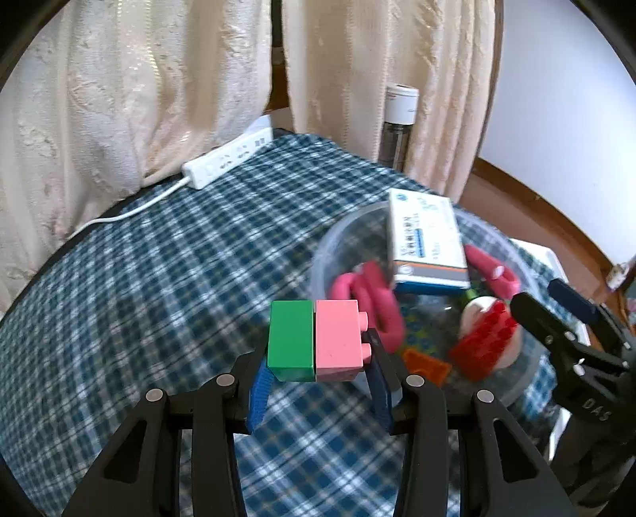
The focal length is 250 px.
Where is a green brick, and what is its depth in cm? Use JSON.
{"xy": [290, 347], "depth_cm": 9.5}
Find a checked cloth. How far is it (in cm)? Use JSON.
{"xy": [159, 297], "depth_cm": 21.3}
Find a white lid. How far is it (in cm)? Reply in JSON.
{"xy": [400, 106], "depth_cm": 46.5}
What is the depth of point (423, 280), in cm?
16.7
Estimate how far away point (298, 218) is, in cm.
27.9
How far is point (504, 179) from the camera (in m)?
1.776
